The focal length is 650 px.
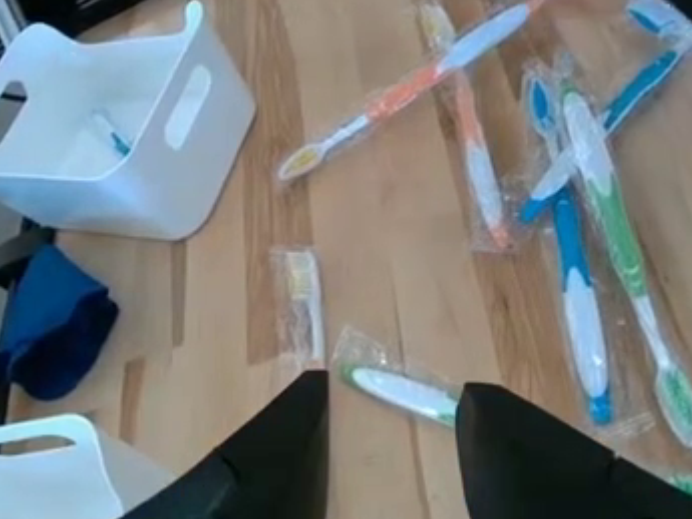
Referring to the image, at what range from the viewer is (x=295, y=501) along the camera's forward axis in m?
0.067

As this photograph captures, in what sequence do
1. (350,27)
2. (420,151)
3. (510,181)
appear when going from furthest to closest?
(350,27)
(420,151)
(510,181)

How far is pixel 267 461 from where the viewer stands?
7.0 cm

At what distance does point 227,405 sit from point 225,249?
0.105 m

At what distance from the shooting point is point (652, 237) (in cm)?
30.1

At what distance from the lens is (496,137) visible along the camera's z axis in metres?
0.363

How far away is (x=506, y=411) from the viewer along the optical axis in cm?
8.8

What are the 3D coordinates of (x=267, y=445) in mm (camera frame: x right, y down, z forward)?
(-9, 22, 75)

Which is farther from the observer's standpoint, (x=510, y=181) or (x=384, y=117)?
(x=384, y=117)

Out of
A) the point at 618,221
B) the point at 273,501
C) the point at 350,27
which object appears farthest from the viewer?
the point at 350,27

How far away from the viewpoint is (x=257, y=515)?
59 millimetres

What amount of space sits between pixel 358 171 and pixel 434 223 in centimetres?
6.7

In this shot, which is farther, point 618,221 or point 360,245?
point 360,245

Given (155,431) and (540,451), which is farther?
(155,431)

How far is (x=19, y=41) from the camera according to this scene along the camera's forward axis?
0.476 m

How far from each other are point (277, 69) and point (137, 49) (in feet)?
0.333

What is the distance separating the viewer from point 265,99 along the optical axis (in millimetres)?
468

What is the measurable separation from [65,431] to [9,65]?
1.017 feet

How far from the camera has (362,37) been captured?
1.496 feet

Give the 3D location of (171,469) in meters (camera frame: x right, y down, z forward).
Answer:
(-0.095, 0.114, 0.347)

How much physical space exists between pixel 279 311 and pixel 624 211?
18.5 centimetres

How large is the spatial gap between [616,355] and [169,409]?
23.8 cm

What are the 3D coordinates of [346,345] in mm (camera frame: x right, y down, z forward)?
(0, 45, 339)
